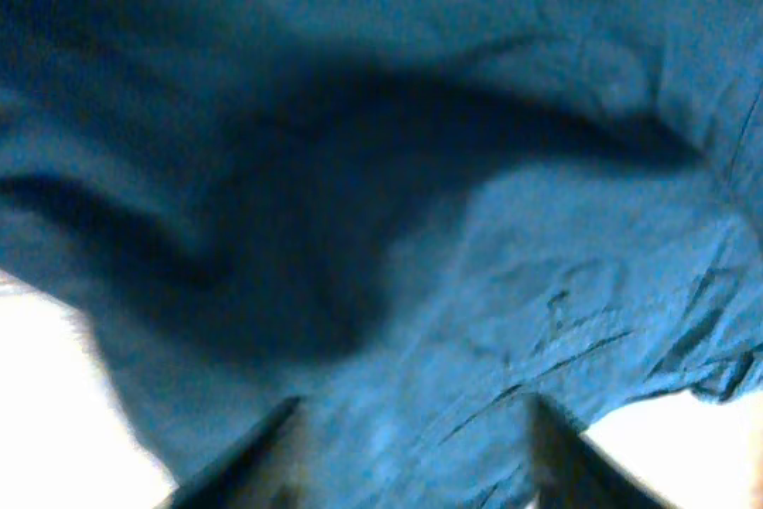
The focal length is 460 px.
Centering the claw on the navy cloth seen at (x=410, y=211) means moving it 0.4 centimetres left and 1.1 centimetres up.
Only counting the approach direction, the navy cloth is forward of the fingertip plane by 9.1 centimetres.
